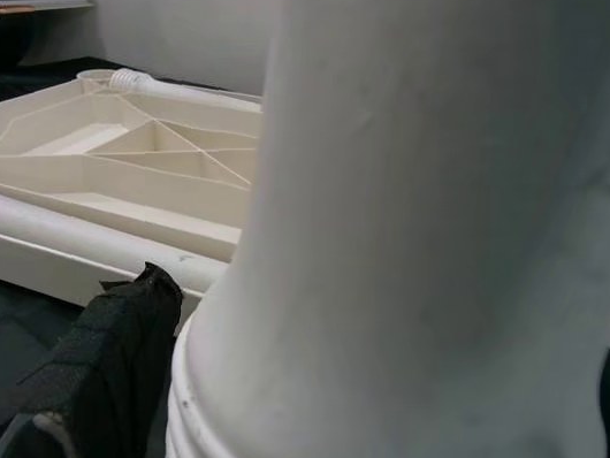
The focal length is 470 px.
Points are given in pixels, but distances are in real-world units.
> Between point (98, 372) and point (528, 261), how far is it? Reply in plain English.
About 6.1 cm.
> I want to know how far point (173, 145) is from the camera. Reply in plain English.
It's about 40.3 cm away.
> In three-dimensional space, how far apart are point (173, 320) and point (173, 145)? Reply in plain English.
I'd say 32.9 cm.
